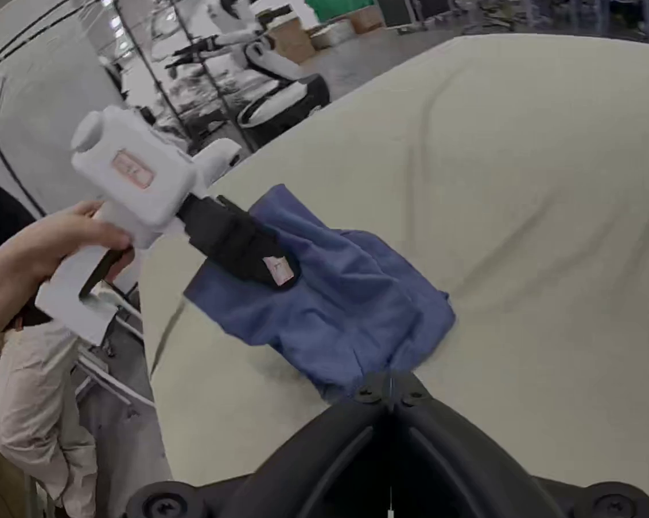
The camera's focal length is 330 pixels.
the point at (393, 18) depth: 422.2 centimetres
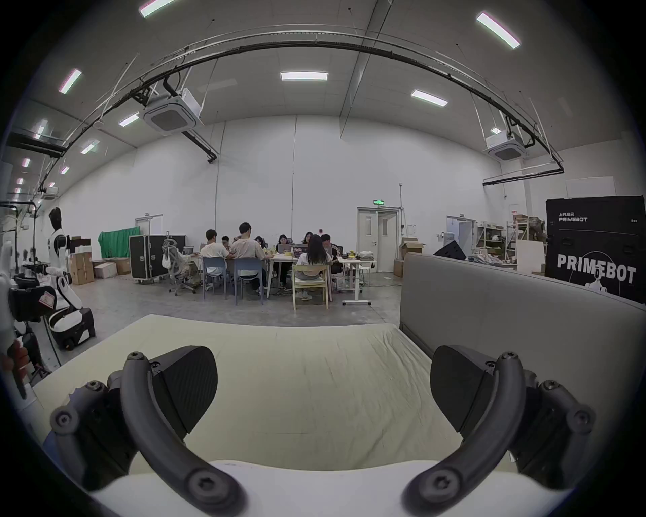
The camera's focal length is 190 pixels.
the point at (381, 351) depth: 93.3 centimetres
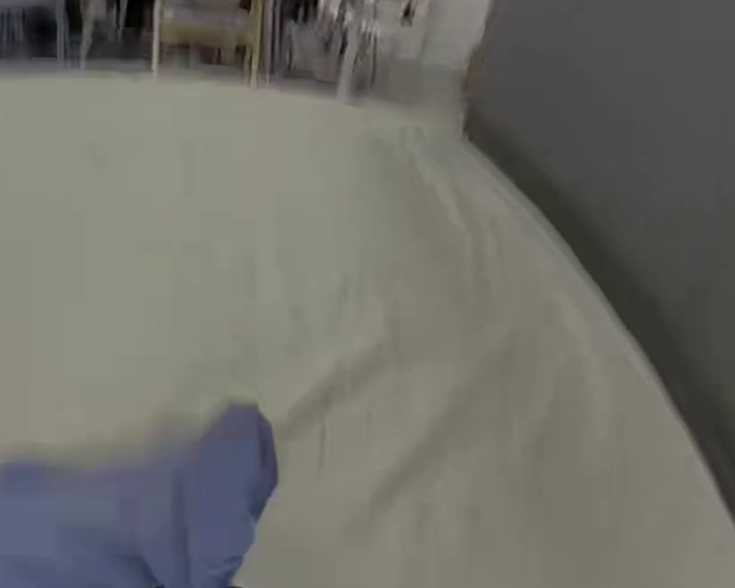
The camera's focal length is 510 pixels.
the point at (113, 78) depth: 87.5 centimetres
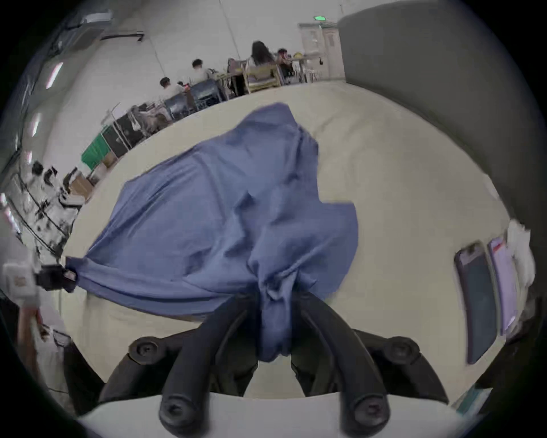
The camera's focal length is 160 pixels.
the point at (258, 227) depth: 17.7 centimetres
